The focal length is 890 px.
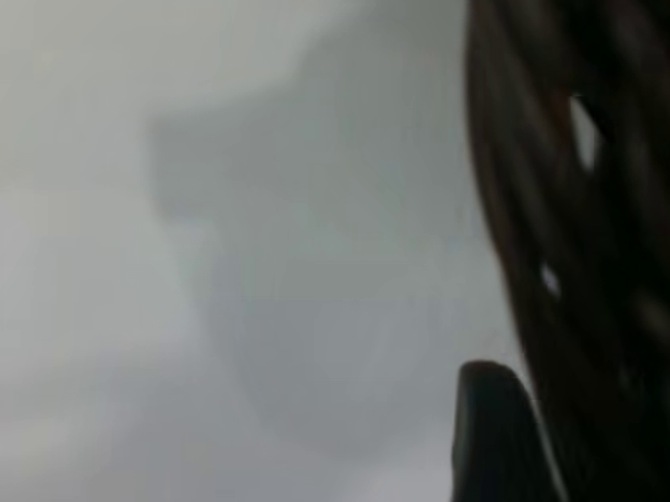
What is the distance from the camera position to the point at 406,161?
7.01 inches

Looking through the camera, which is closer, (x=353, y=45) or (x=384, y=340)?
(x=353, y=45)

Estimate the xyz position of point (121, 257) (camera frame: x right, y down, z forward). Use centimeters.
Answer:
(-4.5, 0.1, 19.0)

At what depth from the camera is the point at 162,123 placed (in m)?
0.18

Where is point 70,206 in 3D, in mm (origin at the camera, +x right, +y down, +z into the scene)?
(-55, -9, 186)

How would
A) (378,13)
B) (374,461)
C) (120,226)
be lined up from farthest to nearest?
(374,461), (120,226), (378,13)

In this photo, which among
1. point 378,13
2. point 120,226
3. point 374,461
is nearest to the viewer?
point 378,13

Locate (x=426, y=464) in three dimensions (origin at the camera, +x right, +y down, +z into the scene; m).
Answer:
(0.021, 0.049, 0.207)

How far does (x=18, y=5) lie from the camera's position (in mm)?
170

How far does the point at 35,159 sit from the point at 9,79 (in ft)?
0.06

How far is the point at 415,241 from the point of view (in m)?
0.18

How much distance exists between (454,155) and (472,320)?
1.46 inches

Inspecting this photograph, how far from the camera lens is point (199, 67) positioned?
0.17 metres

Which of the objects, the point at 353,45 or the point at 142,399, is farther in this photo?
the point at 142,399

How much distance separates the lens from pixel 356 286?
190 mm

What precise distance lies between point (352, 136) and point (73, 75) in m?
0.06

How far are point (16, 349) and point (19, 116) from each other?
54 mm

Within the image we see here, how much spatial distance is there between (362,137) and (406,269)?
0.099 feet

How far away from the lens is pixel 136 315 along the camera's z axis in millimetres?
195

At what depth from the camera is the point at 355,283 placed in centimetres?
18.9

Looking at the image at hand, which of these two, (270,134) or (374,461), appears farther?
(374,461)

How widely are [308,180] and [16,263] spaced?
66 mm

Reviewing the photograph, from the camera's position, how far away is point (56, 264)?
191 mm
